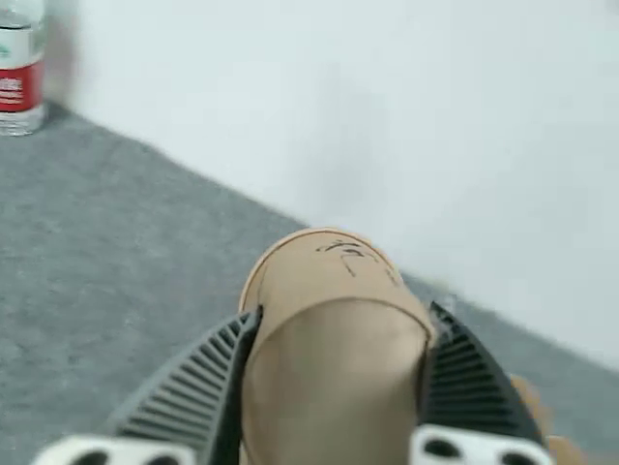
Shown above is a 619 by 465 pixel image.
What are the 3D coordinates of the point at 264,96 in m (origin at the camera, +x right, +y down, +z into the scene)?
(-0.038, -0.139, 0.467)

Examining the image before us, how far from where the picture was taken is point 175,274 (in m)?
0.372

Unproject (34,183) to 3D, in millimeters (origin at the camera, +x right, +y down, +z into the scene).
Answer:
(-208, -34, 345)

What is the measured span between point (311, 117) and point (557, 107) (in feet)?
0.762

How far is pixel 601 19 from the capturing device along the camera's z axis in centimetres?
33.2

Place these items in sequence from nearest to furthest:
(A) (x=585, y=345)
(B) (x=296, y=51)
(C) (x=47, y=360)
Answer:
(C) (x=47, y=360), (B) (x=296, y=51), (A) (x=585, y=345)

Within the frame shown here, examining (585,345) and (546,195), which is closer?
(546,195)

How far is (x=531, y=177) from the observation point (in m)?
0.456

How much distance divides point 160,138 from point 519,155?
0.382 metres

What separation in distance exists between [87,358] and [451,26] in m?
0.383

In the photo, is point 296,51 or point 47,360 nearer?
point 47,360

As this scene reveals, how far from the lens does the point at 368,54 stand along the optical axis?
15.91 inches

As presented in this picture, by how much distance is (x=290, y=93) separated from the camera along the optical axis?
18.08 inches

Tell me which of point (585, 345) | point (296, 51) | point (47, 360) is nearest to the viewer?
point (47, 360)

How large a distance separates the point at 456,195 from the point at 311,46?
0.767ft

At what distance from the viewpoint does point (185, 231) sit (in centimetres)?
39.0

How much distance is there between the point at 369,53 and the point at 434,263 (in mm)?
310

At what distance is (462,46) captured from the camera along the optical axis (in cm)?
37.3

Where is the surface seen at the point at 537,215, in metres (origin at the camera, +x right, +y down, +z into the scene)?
(0.264, -0.013, 0.491)

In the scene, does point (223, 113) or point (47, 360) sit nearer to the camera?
point (47, 360)

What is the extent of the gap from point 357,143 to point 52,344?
0.346 metres

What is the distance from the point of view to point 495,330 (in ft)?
1.889

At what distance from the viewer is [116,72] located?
449 millimetres
